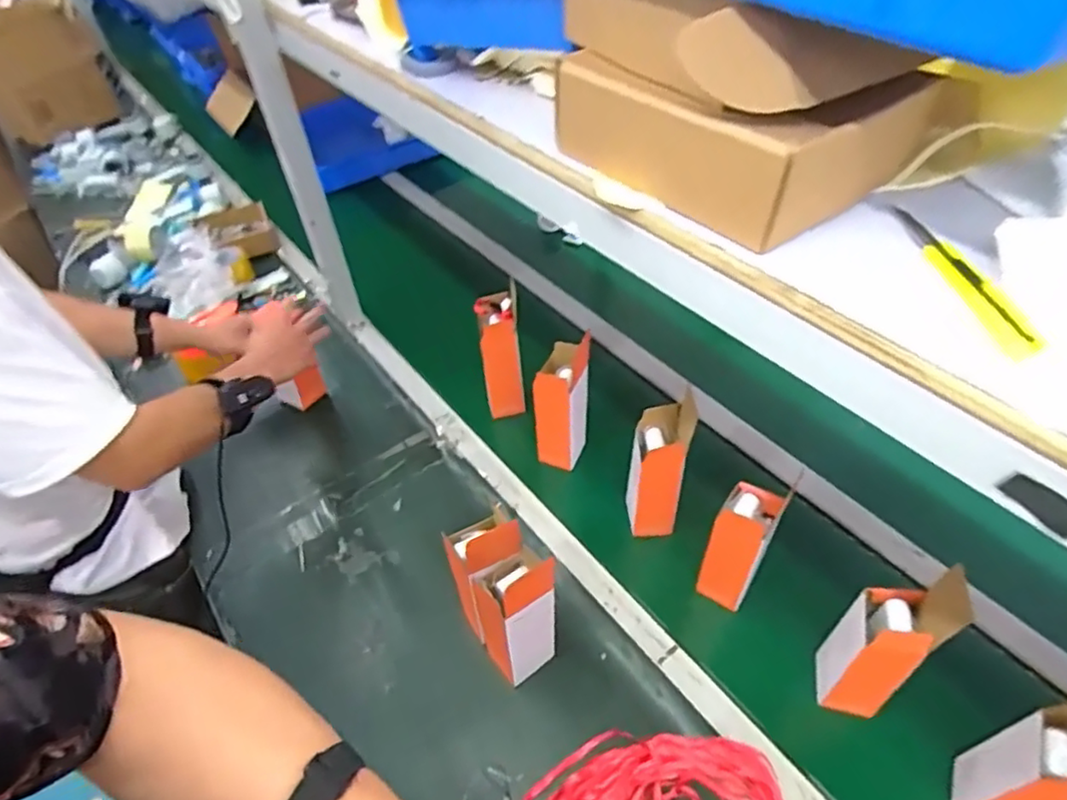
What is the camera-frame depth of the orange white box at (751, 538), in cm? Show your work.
Edges: (794, 485), (733, 612)
Physical size parallel to the image plane ≈ 17.3 cm
Size in the image = sqrt((794 - 733)^2 + (612 - 485)^2) = 141 px
Focal length ≈ 620 px
Depth = focal length * physical size / size in the image = 620 * 17.3 / 141 = 76.1 cm
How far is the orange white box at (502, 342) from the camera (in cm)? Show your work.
Edges: (491, 293), (511, 417)
Physical size parallel to the image plane ≈ 20.1 cm
Size in the image = sqrt((511 - 491)^2 + (417 - 293)^2) = 126 px
Depth = focal length * physical size / size in the image = 620 * 20.1 / 126 = 98.9 cm
